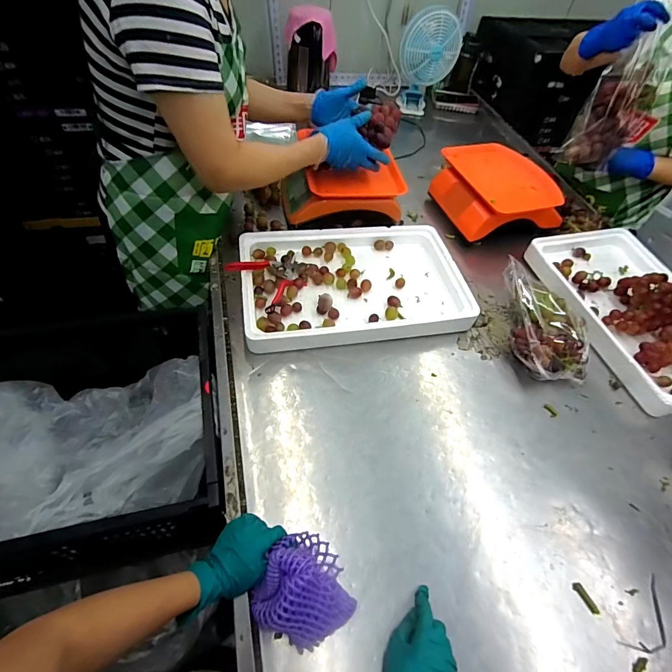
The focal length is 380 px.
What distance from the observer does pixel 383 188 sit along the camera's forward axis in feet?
3.143

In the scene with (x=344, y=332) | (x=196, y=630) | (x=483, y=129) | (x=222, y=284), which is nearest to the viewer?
(x=344, y=332)

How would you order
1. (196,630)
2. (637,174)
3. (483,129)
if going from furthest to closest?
(483,129) → (637,174) → (196,630)

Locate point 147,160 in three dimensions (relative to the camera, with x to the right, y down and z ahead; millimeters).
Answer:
(-355, -331, 727)

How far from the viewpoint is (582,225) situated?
1.126 m

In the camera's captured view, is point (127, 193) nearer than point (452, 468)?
No

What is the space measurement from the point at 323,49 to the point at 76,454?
1456 mm

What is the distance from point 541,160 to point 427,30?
62.7 cm

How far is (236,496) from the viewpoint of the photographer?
563 mm

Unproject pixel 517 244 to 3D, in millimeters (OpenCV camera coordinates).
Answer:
(503, -252, 1059)

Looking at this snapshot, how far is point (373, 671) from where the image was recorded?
47.9 cm

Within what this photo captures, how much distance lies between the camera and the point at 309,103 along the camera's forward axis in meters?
0.971

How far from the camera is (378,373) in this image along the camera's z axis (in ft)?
2.436

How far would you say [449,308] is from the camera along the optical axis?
841mm

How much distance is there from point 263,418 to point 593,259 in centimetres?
96.5

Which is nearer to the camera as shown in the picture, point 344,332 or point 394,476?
point 394,476

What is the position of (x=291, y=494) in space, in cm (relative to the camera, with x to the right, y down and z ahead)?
(-7.0, 24.7, 59.6)

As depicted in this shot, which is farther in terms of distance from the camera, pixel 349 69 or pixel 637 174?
pixel 349 69

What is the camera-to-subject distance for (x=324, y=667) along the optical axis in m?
0.479

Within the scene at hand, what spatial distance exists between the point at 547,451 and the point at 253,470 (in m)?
0.516

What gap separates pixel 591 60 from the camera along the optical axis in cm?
106.8

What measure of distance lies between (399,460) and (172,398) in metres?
0.475

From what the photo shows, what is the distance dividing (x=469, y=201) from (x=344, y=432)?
2.410ft
